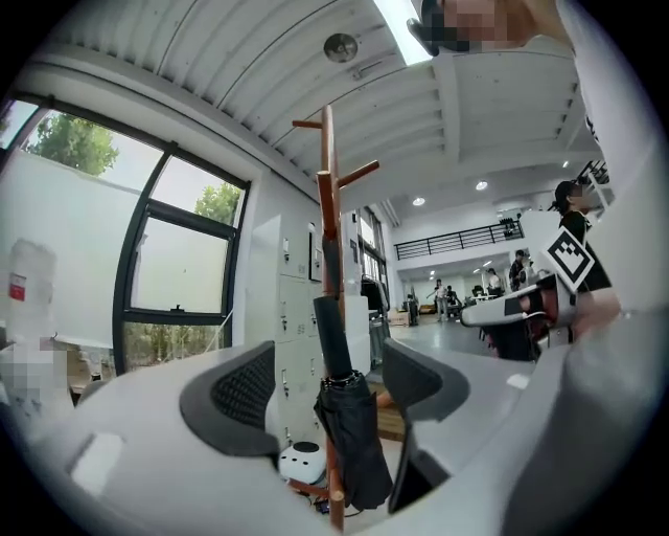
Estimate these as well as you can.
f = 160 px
Give the depth of the coat rack at <329, 210> relative to the camera. Report lengths in meters. A rough figure will do. Reply in plain English.

The coat rack at <329, 210> has a depth from the camera of 0.2 m.

Is the spot at <292, 165> or the spot at <342, 125> the nearer one? Reply in plain English.

The spot at <292, 165> and the spot at <342, 125> differ in depth, and the closer of them is the spot at <342, 125>.

Camera-to-spot at <312, 125> range? Report lengths in meters. A rough figure will do. Reply in plain English.

The spot at <312, 125> has a depth from the camera of 0.3 m.

How far is the spot at <225, 245> from me, looking through this camera? Report lengths in meters. A rough figure will do. Reply in plain English.

From the lens, the spot at <225, 245> is about 1.4 m away.

I wonder if the spot at <390, 169> is further away from the camera than the spot at <231, 321>.

yes

